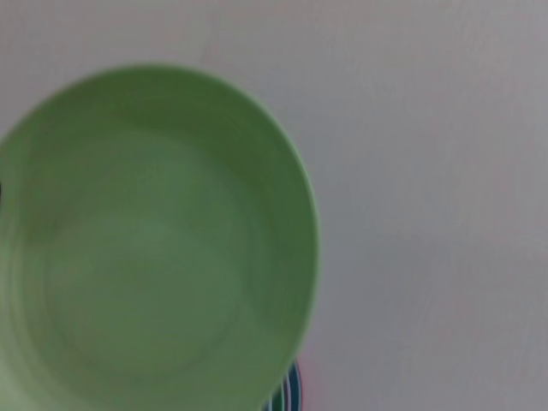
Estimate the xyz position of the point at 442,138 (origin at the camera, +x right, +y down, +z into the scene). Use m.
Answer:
(0.173, -0.073, 0.554)

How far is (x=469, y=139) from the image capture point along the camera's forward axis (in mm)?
546

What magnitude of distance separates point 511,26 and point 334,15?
0.642ft

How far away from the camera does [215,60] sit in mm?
649

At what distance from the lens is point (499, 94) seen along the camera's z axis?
549 millimetres

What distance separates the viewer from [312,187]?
0.576 m

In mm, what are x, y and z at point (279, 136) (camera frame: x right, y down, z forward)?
(0, -81, 595)

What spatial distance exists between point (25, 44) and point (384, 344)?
1.892ft

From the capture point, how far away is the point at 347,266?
1.786 feet

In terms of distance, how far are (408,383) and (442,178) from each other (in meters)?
0.209

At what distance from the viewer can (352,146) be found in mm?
576

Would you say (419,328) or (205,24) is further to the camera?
(205,24)

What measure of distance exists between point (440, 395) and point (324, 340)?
0.119 meters

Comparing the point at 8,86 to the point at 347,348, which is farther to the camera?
the point at 8,86

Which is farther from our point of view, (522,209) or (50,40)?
(50,40)

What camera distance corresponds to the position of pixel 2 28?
0.677m

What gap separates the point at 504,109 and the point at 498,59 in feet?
0.188

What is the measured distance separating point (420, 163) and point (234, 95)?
0.229 meters

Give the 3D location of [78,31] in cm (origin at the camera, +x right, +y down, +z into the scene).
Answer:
(-25.5, -22.2, 66.2)

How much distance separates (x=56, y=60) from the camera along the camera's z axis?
661 millimetres

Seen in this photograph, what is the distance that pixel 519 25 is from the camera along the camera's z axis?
22.05 inches
